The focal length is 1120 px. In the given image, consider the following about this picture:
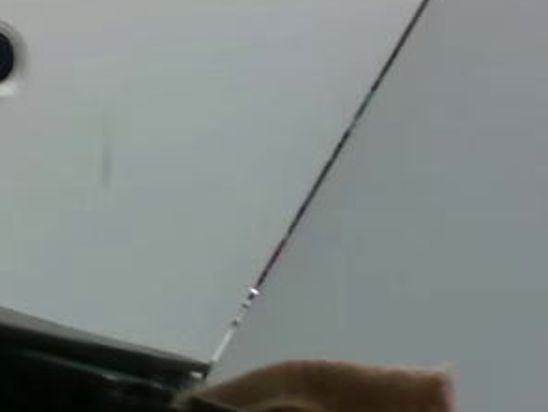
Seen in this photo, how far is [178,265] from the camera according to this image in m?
0.863

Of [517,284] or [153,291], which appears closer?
[517,284]

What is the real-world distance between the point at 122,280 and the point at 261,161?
14.8cm

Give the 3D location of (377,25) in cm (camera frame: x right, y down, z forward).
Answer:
(8.3, -14.5, 93.6)

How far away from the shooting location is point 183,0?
0.849m

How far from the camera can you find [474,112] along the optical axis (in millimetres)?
832

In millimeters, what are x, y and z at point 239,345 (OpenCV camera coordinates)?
(-27, 109, 874)

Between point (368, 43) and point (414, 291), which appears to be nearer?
point (414, 291)

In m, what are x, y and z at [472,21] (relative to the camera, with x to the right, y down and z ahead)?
(0.151, -0.140, 0.893)

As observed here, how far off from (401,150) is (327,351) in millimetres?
170

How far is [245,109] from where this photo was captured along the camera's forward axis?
34.69 inches

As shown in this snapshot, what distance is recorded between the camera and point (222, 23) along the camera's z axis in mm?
867

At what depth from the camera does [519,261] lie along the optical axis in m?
0.719

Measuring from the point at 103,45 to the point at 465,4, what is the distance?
0.945 feet

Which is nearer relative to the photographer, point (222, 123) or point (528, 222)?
point (528, 222)

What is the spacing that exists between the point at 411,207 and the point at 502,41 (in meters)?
0.141

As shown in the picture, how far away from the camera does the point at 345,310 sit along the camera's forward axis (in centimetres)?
81.0

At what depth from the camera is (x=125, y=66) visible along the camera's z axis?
0.830 m

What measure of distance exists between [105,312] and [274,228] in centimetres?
15.6

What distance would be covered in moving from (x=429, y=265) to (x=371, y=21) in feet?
0.812

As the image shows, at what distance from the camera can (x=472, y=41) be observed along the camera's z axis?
878mm
